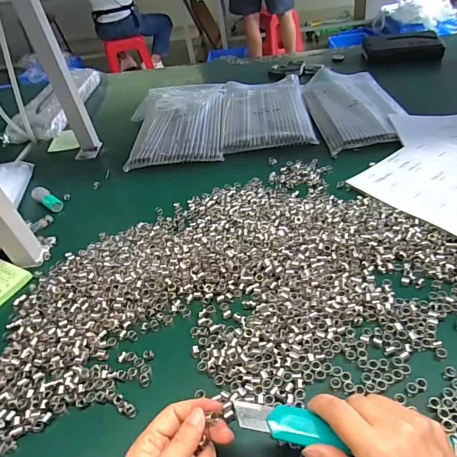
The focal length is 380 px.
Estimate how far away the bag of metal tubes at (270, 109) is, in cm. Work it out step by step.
Endpoints: (221, 140), (319, 140)
Actual size: about 21.4 cm
Apparent size = 319 - 221 = 98 px
Depth = focal length * actual size / apparent size = 380 * 21.4 / 98 = 83.0 cm
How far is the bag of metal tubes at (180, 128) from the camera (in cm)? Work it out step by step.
Endpoints: (132, 119), (222, 119)
Actual size: about 19.3 cm
Apparent size = 222 - 132 = 90 px
Depth = focal length * actual size / apparent size = 380 * 19.3 / 90 = 81.5 cm
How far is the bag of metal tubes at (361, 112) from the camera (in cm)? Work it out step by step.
Endpoints: (308, 112), (406, 112)
Actual size: about 20.9 cm
Apparent size = 406 - 308 = 98 px
Depth = focal length * actual size / apparent size = 380 * 20.9 / 98 = 81.0 cm
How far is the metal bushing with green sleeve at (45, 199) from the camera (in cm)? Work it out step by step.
Endpoints: (32, 189), (62, 210)
Actual size: about 6.0 cm
Apparent size = sqrt((62 - 32)^2 + (210 - 189)^2) = 37 px
Depth = focal length * actual size / apparent size = 380 * 6.0 / 37 = 61.6 cm
